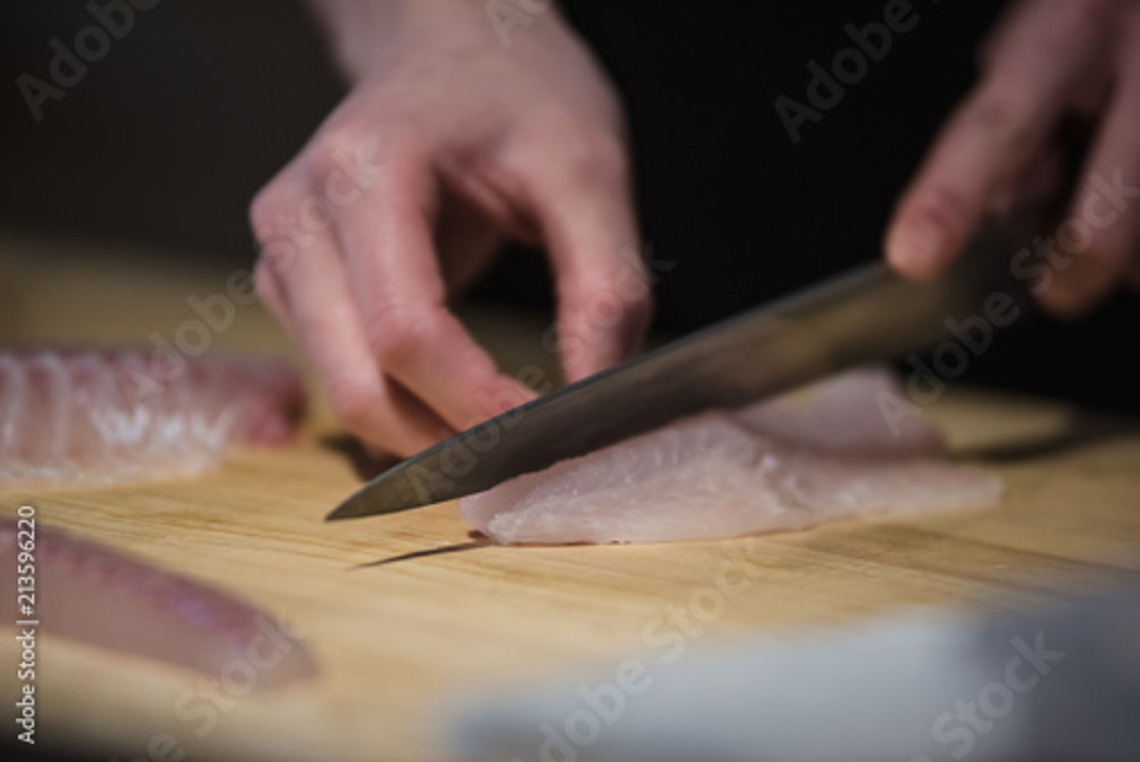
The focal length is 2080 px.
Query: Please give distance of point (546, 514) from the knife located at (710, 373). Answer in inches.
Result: 3 inches
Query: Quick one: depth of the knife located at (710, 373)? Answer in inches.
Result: 22 inches
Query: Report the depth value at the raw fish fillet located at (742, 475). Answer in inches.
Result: 21 inches
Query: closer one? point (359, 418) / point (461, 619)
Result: point (461, 619)
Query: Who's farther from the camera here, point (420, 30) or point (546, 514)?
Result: point (420, 30)
